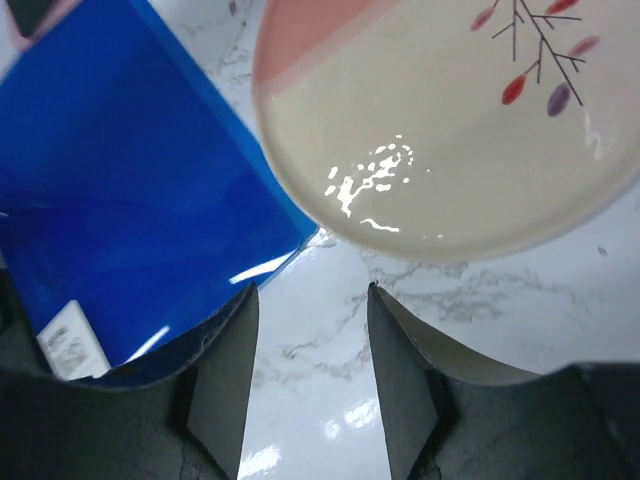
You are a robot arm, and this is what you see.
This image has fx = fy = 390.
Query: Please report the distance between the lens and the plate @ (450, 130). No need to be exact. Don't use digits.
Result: Twenty centimetres
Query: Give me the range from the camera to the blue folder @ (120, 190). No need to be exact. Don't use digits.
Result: Thirty centimetres
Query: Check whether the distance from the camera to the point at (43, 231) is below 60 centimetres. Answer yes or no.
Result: Yes
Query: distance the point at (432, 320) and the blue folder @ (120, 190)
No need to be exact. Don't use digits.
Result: Twenty-four centimetres
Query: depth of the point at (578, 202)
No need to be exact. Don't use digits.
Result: Eighteen centimetres
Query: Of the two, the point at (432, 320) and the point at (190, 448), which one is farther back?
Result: The point at (432, 320)
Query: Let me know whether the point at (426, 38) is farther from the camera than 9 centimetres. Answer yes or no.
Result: Yes
